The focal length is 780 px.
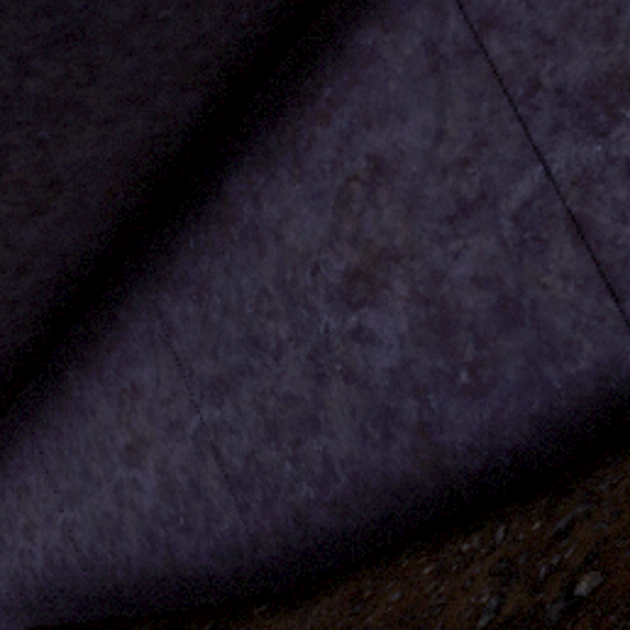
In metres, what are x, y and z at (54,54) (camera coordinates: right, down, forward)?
(-1.39, -1.38, 4.23)

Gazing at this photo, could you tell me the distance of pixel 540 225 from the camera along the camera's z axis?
4.08m

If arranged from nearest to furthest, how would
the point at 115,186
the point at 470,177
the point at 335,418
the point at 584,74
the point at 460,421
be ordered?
the point at 584,74
the point at 470,177
the point at 460,421
the point at 335,418
the point at 115,186

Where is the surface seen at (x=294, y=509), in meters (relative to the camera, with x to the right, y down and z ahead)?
(-0.16, 1.55, 6.15)

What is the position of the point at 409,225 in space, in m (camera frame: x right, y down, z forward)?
(0.57, -0.53, 4.73)

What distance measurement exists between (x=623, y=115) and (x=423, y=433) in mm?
2244

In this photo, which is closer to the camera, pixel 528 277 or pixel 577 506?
pixel 577 506

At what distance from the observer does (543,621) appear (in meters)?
2.84

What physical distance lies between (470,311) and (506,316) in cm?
25

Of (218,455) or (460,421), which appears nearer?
(460,421)

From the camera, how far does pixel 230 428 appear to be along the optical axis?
6599 mm

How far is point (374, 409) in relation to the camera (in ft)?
17.2

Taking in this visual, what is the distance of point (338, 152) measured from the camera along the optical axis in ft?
16.6

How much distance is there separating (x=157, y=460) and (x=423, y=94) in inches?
186

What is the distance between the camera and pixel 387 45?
181 inches

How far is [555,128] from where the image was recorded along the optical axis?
3920mm

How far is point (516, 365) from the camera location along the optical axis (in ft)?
14.3

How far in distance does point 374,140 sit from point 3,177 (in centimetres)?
243

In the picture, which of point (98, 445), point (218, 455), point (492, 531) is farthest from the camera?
point (98, 445)

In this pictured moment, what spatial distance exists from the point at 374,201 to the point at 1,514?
30.6 ft

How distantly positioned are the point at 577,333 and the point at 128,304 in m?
4.69

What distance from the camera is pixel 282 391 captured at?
5972mm
